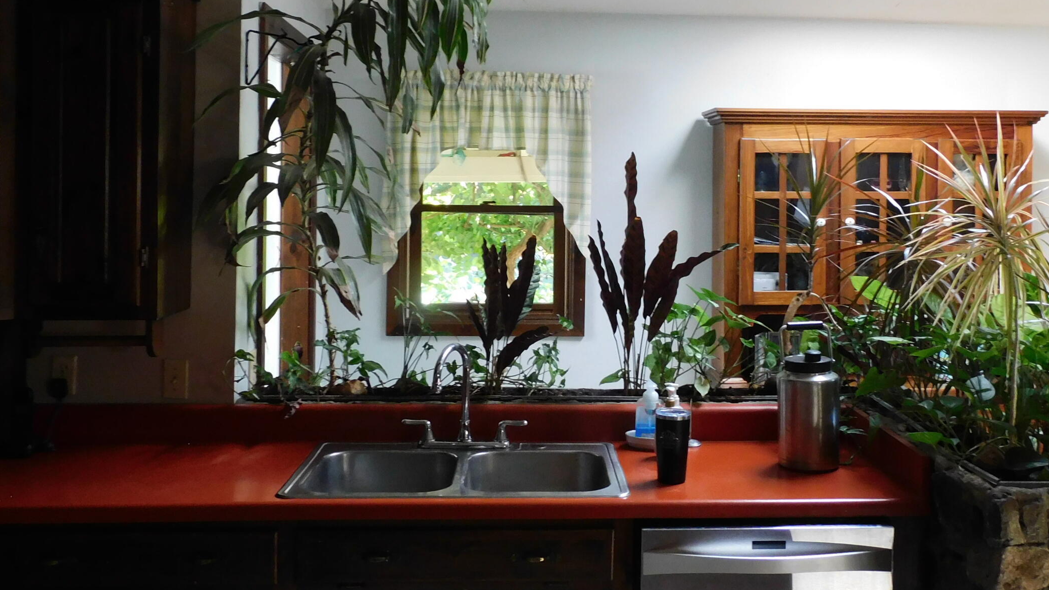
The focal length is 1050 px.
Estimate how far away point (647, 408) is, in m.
2.994
